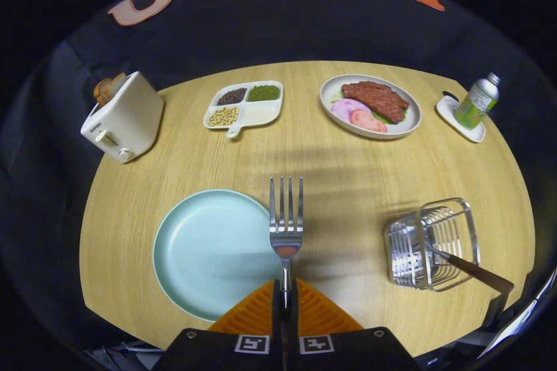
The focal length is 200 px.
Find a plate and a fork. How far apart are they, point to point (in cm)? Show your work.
Plate: pixel (216, 260), depth ~ 26.9 cm
Fork: pixel (285, 239), depth ~ 15.3 cm
Gap across the image ~ 12.0 cm
Depth gap = 26.9 - 15.3 = 11.6 cm
Straight-line distance = sqrt(gap across the image**2 + depth gap**2) = sqrt(12.0**2 + 11.6**2) = 16.7 cm
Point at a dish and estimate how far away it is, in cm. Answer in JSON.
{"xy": [351, 113], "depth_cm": 32.9}
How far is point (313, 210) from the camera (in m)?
0.286
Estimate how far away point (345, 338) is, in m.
0.064
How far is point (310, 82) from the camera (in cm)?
41.0
